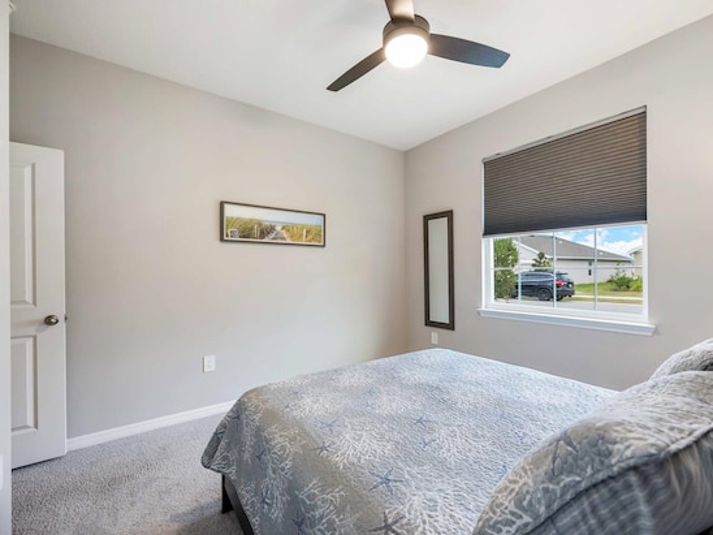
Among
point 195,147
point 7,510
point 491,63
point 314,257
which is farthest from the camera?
point 314,257

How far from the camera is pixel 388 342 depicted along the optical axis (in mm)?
3882

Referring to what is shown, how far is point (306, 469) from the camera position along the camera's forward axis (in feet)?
3.37

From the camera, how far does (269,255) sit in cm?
308

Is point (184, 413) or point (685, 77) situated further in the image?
point (184, 413)

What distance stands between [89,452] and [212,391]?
81 centimetres

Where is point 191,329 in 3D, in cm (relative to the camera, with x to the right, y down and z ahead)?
(-129, 49, 270)

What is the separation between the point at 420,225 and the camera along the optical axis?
12.5 ft

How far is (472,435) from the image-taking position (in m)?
1.15

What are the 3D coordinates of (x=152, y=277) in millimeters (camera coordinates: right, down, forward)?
(-1506, 76, 2549)

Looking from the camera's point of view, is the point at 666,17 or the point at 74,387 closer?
the point at 666,17

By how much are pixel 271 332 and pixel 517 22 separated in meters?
2.89

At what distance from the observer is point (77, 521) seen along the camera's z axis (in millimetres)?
1645

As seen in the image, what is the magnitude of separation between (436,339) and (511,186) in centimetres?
172

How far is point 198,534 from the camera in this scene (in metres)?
1.57

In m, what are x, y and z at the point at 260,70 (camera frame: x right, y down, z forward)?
(-0.69, -1.43, 2.46)

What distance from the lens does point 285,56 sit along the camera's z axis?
230 cm

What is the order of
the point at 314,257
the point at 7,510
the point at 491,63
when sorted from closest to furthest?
the point at 7,510 < the point at 491,63 < the point at 314,257

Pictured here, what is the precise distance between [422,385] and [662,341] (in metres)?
1.69

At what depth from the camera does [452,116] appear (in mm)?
3133

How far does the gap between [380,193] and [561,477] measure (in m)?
3.49

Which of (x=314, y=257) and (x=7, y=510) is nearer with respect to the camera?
(x=7, y=510)

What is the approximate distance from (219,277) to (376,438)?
2.12 meters
